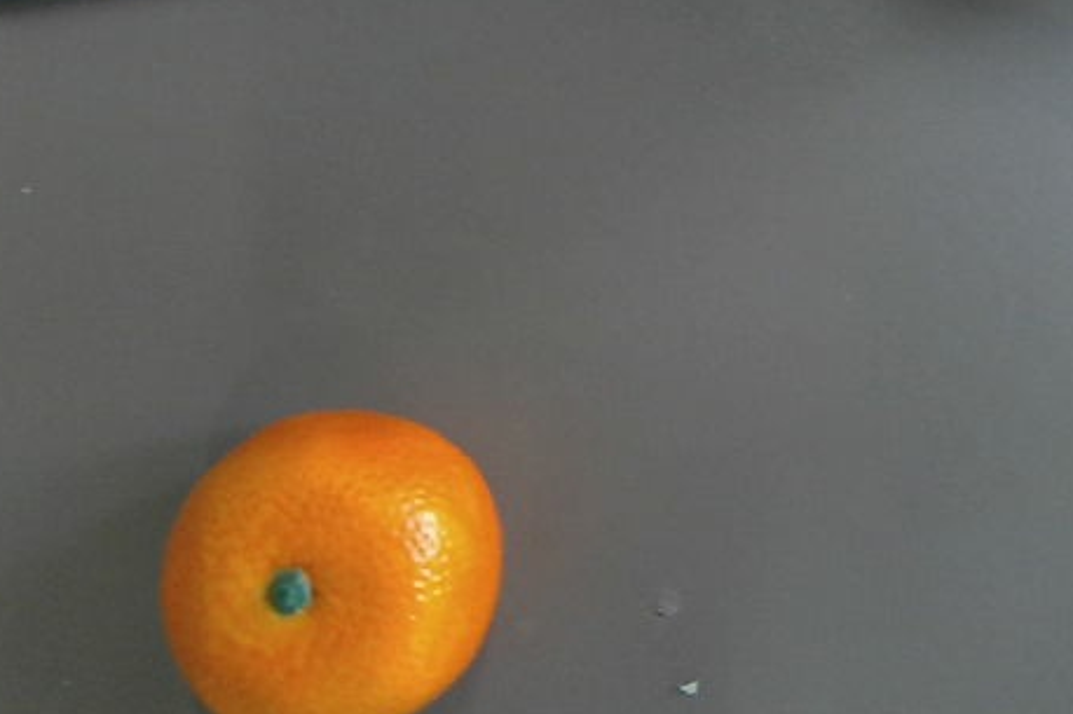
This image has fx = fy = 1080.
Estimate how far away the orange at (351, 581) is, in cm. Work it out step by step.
Physical span: about 7.1 cm
Edge pixels: (162, 581), (500, 581)
Span in pixels = 500 - 162 = 338 px
Distance from the camera = focal length * physical span / span in pixels = 1080 * 7.1 / 338 = 22.7 cm
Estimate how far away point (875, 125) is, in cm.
28.3
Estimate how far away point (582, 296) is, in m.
0.280
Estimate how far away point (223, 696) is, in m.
0.220
